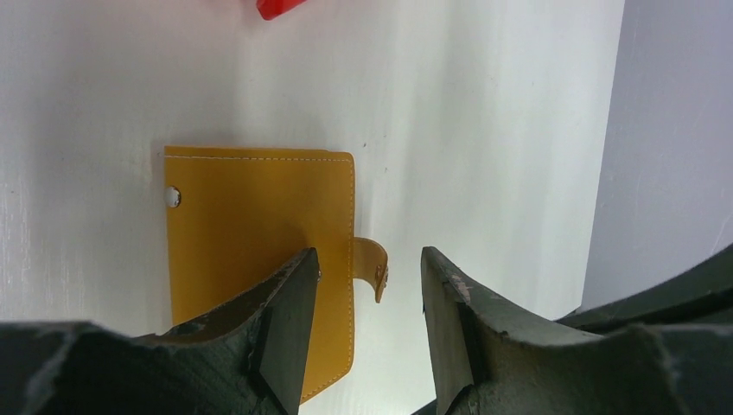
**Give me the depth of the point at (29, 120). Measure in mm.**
98

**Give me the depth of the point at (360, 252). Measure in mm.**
176

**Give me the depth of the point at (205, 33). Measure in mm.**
127

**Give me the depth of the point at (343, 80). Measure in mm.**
173

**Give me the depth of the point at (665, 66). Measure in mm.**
531

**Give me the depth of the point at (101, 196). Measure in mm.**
111

